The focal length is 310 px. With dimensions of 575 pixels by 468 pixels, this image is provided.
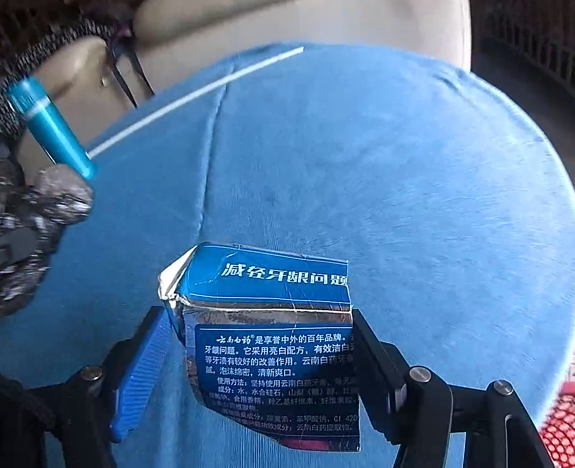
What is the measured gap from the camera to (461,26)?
0.59m

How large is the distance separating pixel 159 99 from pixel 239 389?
27.68 inches

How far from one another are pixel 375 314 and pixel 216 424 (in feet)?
0.43

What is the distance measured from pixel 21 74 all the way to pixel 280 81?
2.928 feet

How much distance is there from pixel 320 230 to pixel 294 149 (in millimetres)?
130

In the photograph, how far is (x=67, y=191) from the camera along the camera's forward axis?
6.65 inches

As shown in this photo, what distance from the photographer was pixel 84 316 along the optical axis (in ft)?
0.84

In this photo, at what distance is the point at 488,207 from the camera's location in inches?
9.17

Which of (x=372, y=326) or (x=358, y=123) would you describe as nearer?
(x=372, y=326)

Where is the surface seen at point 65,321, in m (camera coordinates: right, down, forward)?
(-0.232, 0.096, 0.255)

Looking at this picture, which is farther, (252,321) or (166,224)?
(166,224)

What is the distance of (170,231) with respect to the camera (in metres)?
0.30

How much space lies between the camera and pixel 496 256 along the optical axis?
0.665 ft

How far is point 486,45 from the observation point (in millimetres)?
1761

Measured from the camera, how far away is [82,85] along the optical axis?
71.1 cm

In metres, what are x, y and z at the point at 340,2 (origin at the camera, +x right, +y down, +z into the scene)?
(0.145, -0.552, 0.583)

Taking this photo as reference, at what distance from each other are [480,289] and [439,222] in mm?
69

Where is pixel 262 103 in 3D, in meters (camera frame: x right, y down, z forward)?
(-0.036, -0.206, 0.455)

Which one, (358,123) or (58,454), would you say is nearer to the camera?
(58,454)

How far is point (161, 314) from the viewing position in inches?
4.21

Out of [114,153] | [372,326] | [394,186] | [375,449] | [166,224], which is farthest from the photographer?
[114,153]

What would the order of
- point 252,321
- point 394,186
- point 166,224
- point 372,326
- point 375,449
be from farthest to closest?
point 166,224, point 394,186, point 372,326, point 375,449, point 252,321

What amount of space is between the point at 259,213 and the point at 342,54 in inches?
17.59
